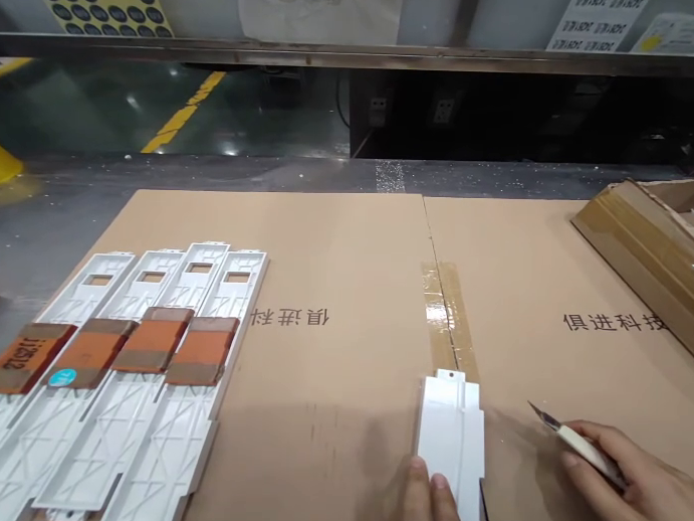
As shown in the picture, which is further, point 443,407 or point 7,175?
point 7,175

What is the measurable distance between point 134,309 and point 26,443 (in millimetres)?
161

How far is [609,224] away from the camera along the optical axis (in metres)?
0.393

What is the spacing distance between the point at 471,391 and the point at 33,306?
0.493 meters

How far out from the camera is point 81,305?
14.80 inches

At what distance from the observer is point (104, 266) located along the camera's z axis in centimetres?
41.6

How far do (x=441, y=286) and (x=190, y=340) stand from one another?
0.279 m

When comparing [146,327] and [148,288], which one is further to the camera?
[148,288]

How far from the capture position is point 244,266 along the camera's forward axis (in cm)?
40.8

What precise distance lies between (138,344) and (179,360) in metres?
0.051

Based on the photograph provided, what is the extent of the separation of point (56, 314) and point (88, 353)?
0.318ft

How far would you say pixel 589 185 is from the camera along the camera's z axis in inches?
20.79

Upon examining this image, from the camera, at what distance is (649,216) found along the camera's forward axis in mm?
347

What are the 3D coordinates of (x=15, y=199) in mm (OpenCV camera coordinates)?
(-507, -123, 525)

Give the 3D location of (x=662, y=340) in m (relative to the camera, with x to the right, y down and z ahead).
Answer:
(0.347, 0.116, 0.328)

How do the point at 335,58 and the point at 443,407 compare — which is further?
the point at 335,58

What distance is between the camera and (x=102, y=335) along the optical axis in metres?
0.324

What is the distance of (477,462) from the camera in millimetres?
246

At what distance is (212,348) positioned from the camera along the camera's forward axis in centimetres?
31.1

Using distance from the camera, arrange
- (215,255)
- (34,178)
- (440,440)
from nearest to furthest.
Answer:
1. (440,440)
2. (215,255)
3. (34,178)

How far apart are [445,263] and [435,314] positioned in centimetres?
9.3

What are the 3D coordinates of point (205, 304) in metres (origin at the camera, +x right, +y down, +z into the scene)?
(-0.156, 0.066, 0.365)

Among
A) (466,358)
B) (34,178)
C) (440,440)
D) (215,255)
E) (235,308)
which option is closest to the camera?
(440,440)
